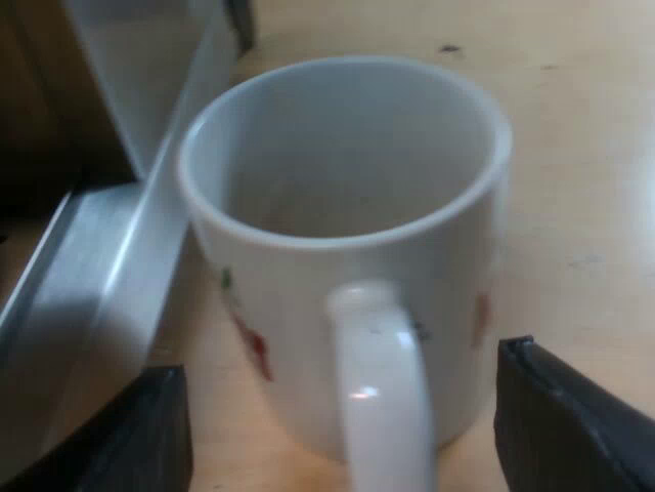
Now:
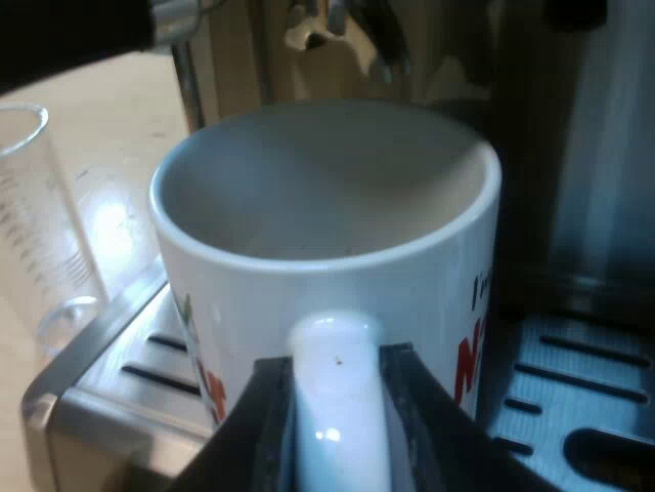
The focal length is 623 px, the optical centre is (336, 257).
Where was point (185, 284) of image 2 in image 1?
moved
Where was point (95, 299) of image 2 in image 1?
out of view
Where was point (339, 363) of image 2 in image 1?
moved
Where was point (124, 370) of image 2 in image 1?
out of view
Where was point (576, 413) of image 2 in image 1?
out of view
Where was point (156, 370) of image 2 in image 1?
out of view
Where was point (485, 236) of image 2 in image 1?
moved
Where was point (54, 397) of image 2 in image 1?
out of view
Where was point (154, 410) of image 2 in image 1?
out of view
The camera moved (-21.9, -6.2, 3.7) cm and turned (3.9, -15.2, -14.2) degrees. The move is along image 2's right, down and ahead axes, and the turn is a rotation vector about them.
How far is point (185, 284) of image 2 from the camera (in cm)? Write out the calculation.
In image 1: it moved, so can't triangulate
Depth by eye ≈ 13.3 cm
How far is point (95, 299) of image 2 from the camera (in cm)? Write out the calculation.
In image 1: out of view, so can't triangulate
Depth by eye ≈ 31.8 cm
